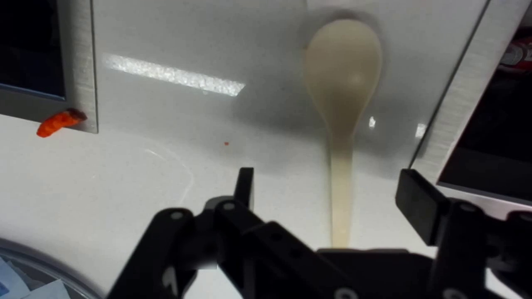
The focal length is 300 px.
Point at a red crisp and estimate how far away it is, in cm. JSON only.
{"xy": [61, 121], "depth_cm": 17.0}
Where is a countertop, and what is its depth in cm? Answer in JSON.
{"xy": [83, 183], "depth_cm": 19.5}
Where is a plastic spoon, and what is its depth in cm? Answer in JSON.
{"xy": [344, 62], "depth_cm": 14.5}
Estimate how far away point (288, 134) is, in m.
0.169
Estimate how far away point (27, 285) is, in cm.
20.4
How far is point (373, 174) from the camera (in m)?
0.176
